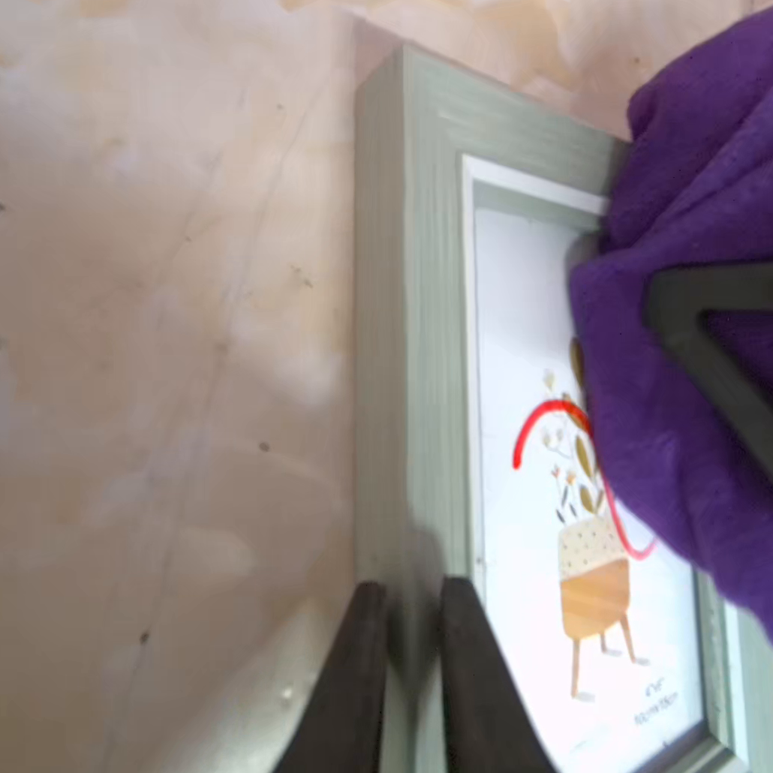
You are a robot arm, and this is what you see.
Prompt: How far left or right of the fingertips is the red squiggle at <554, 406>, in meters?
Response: right: 0.041 meters

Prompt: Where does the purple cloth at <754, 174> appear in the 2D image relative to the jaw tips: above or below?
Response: above

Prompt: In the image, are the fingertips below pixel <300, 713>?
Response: no

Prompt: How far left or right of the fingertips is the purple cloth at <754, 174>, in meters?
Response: right: 0.081 meters

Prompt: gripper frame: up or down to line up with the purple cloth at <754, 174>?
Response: up

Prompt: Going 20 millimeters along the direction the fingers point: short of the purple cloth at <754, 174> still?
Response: yes

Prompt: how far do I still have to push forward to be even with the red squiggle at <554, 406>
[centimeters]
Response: 5.1 centimeters

